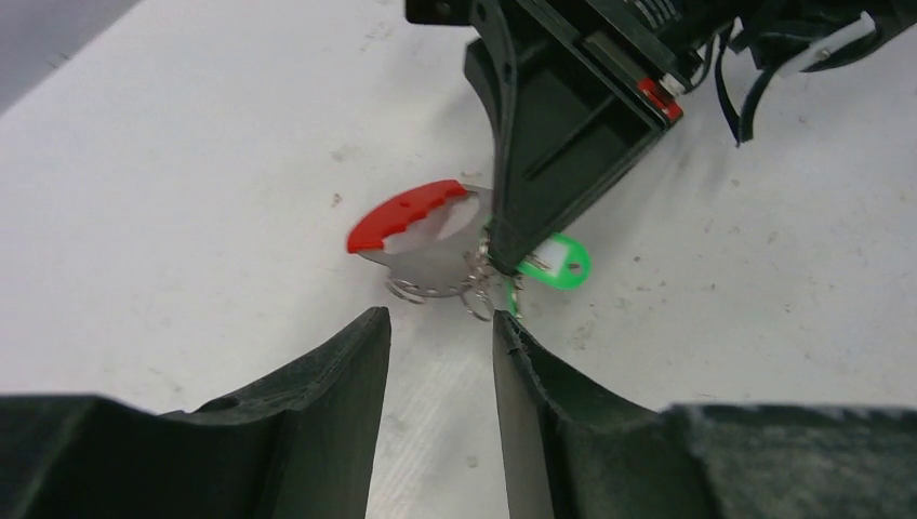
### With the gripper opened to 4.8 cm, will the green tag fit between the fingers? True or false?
true

